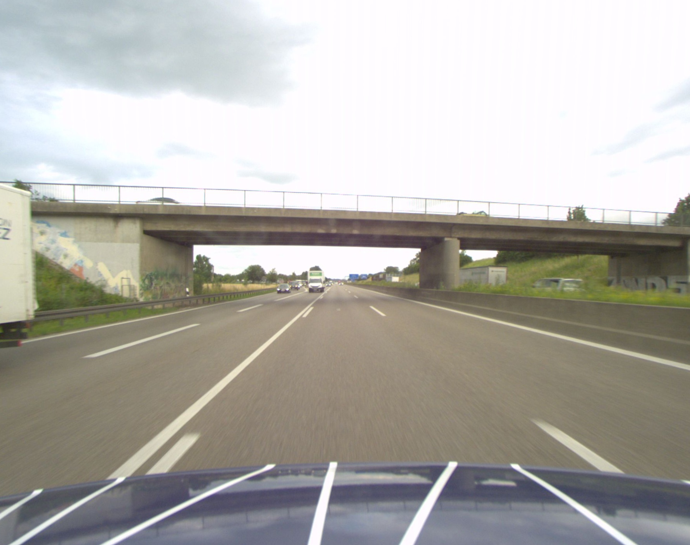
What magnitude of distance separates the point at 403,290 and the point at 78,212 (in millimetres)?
25951

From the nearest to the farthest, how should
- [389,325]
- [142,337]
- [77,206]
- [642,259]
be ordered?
[142,337] < [389,325] < [77,206] < [642,259]

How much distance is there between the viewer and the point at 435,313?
55.0 ft

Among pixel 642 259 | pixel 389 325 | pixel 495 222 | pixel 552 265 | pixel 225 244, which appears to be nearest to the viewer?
pixel 389 325

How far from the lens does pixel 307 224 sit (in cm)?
2462

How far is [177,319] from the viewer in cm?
1644

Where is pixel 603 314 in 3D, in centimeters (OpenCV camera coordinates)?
(626, 104, 877)

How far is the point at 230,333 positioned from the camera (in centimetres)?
1158

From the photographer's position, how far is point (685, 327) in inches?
265

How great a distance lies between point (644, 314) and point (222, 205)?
21030mm

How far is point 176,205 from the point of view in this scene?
24.2m

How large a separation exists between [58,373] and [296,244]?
25.0 metres

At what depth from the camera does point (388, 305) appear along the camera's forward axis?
864 inches

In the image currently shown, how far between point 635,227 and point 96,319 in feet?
122

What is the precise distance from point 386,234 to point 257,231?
913 centimetres

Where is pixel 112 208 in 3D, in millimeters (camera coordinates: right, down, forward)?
(-14002, -3828, 20898)

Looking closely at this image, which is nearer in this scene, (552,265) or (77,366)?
(77,366)

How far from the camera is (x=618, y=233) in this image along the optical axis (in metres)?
29.9

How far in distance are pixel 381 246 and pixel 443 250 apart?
288 inches

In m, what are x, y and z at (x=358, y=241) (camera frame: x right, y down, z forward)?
(1.03, -2.59, 30.10)

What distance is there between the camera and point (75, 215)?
20.8 m

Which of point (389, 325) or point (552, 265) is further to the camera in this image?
point (552, 265)

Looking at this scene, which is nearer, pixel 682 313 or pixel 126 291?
pixel 682 313
